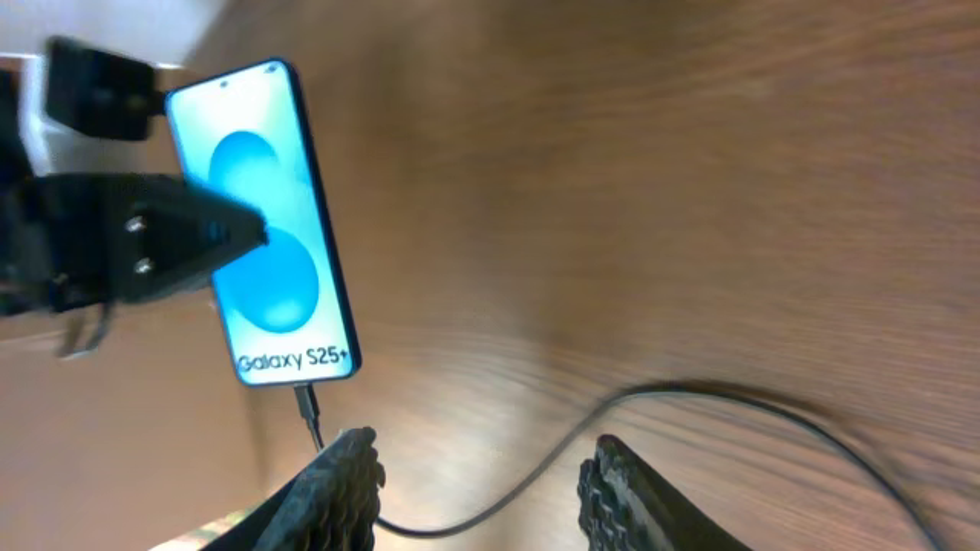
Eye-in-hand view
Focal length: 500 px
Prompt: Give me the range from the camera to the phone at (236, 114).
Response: 242 mm, roughly.

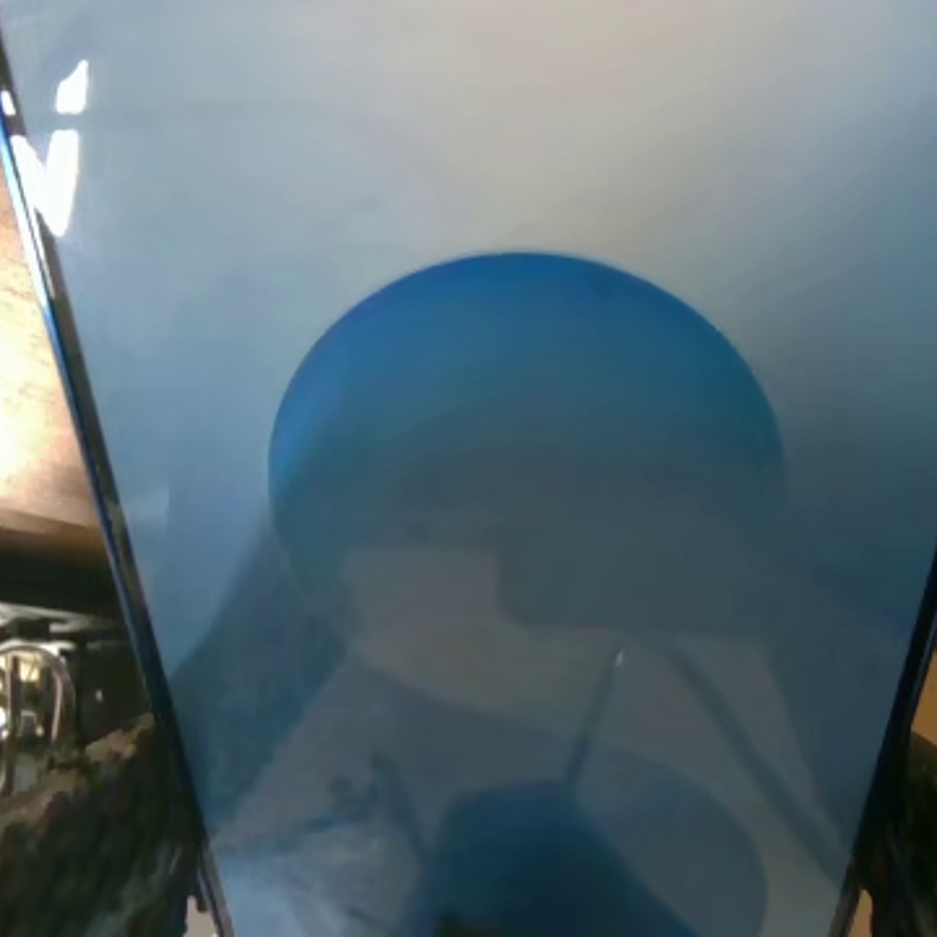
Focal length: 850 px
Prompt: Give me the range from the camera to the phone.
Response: 67 mm, roughly.

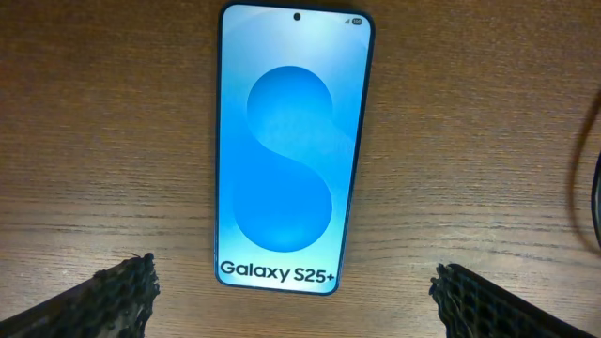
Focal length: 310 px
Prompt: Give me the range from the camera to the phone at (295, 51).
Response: 150 mm, roughly.

